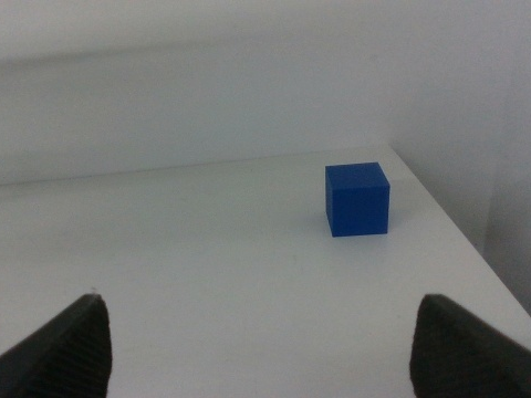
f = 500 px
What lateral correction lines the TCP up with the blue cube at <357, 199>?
Right 4.1 inches.
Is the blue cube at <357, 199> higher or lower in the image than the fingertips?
Higher.
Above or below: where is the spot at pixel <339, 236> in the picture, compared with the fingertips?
Above.
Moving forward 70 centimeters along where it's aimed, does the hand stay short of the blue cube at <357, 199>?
Nope.
